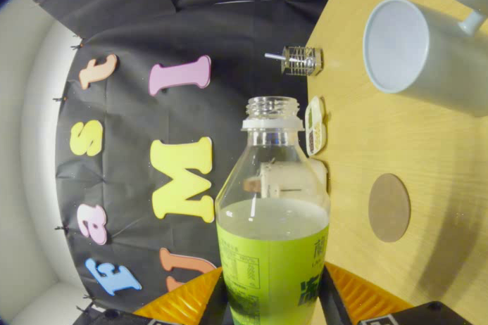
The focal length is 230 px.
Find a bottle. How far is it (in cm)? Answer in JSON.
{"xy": [271, 199], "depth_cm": 9.9}
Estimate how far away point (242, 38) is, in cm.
74.5
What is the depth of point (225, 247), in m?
0.103
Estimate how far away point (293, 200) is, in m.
0.099
